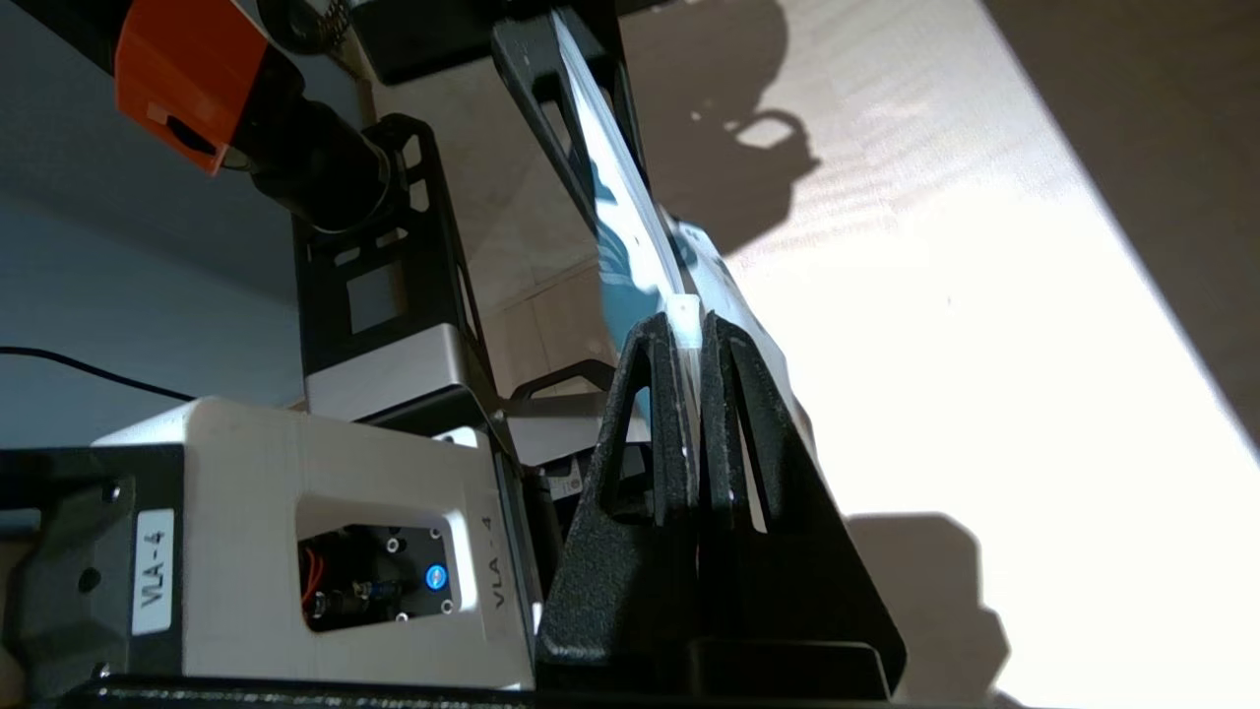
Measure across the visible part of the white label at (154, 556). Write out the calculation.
True size ≈ 4.1 cm
Endpoints: (151, 632), (157, 509)
Size in the image = √((157 - 151)² + (632 - 509)²) = 123 px
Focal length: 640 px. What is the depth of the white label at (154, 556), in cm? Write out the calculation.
Depth = focal length · true size / size in the image = 640 · 4.1 / 123 = 21.3 cm
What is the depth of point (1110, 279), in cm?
26.4
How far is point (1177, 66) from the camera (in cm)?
27.8
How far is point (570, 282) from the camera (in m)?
1.344
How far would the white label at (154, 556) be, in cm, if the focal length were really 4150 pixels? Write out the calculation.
Depth = focal length · true size / size in the image = 4150 · 4.1 / 123 = 138.3 cm
